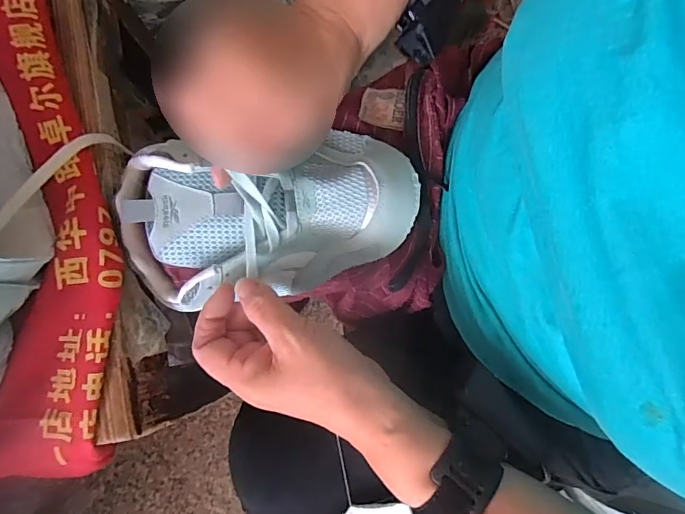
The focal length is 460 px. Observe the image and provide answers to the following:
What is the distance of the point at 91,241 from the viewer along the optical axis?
318 millimetres

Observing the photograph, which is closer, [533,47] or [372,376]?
[533,47]

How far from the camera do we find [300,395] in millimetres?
273

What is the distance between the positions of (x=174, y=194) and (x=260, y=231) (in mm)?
65

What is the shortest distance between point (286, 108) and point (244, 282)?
11.5cm

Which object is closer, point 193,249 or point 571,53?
point 571,53

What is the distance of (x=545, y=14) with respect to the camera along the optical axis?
0.20 m

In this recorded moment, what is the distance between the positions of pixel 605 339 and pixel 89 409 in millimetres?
311

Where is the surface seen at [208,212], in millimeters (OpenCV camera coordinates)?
(-93, -31, 316)

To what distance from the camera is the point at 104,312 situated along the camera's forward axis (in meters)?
0.32

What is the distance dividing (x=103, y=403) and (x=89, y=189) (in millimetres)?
148

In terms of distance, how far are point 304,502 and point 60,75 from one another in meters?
0.36

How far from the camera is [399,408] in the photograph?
0.898 feet

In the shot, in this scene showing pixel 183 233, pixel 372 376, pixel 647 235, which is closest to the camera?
pixel 647 235

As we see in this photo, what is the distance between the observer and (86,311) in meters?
0.32

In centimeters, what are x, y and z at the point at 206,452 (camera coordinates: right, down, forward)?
(-22.2, 31.8, 75.1)

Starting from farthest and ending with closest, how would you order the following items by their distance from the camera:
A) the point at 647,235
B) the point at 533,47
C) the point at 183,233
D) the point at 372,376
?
the point at 183,233 → the point at 372,376 → the point at 533,47 → the point at 647,235

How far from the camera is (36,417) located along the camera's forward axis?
30.8 cm

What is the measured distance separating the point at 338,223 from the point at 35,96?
23.3cm

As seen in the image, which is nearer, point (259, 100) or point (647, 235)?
point (647, 235)

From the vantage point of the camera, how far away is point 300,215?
32.1cm

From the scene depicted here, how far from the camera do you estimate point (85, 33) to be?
1.230 ft

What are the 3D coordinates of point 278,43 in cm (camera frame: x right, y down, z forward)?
(-3.9, -13.1, 27.9)
